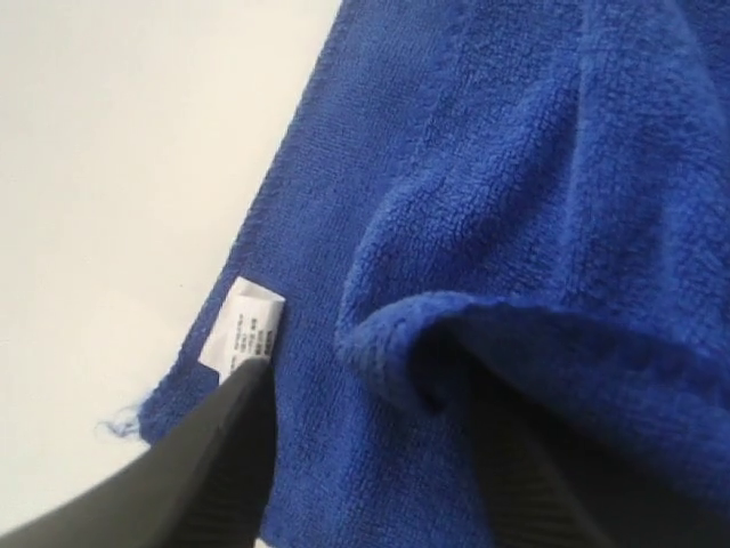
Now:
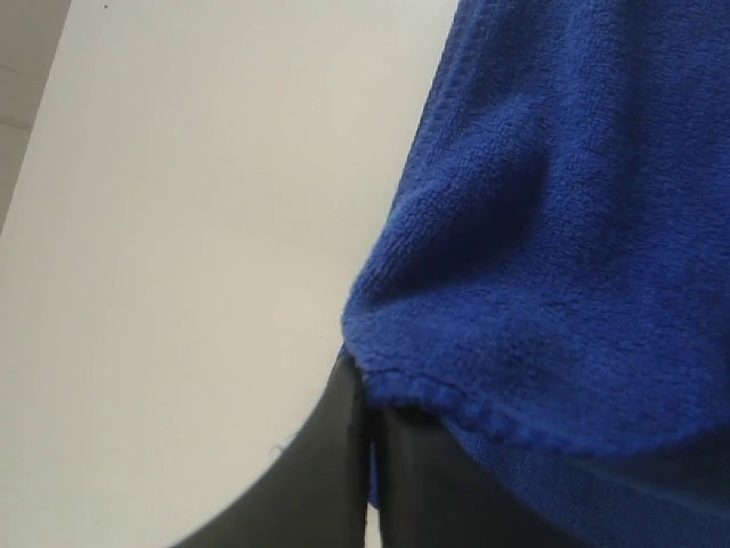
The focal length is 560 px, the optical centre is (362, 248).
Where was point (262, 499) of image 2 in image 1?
on the gripper
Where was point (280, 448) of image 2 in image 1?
[122, 421]
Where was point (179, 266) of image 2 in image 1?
[21, 180]
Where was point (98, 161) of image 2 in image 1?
out of view
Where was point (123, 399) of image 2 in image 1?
out of view
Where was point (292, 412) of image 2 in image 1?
[143, 377]
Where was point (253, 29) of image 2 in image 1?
out of view
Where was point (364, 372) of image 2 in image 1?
on the gripper
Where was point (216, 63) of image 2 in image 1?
out of view
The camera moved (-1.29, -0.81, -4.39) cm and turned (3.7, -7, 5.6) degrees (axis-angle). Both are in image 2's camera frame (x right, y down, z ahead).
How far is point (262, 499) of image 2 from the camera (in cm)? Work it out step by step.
Same point in image 1: it moves with the camera, so can't triangulate
Depth by eye: about 6.9 cm
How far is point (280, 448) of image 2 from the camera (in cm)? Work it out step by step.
Same point in image 1: (122, 421)
Lens distortion: small
Corrected for the turn = (122, 421) rotated by (-3.7, 7, -5.6) degrees = (214, 472)
Shift in x = 214 - 280 = -66 px
Pixels from centre = 214 - 362 = -148 px
Depth = (focal length * move right - pixels from centre * move ahead) / shift = (560 * (-1.29) - (-148) * (-4.39)) / (-66) = (-722.4 - 649.72) / (-66) = -1372.12 / (-66) = 20.8 cm
